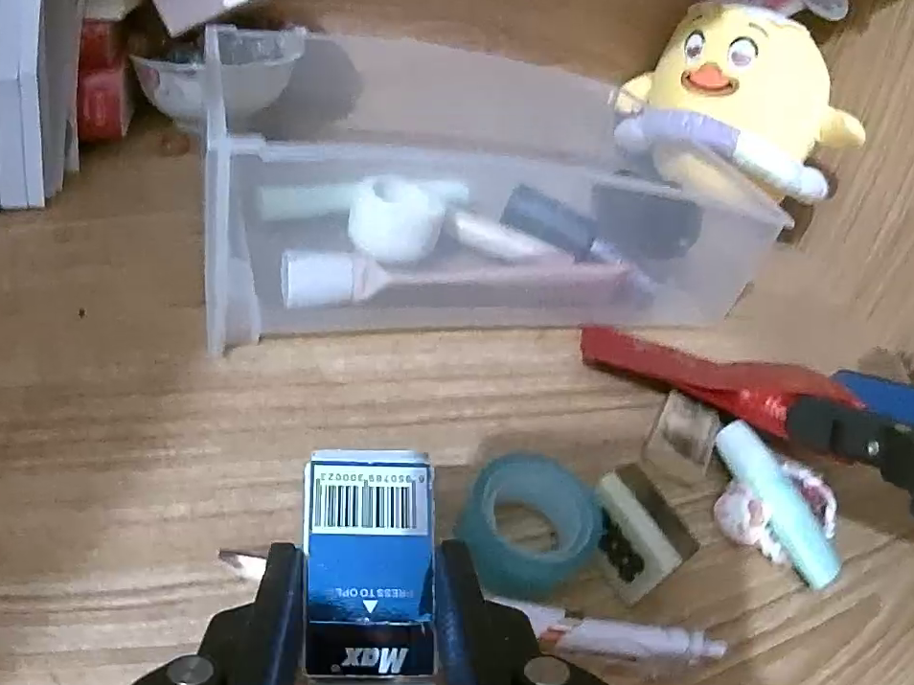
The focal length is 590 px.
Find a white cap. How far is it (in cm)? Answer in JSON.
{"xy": [314, 279], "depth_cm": 19.0}
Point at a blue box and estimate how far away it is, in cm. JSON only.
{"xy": [368, 509], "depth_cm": 12.2}
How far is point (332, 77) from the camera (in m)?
0.275
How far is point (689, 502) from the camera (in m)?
0.188
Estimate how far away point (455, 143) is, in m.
0.324
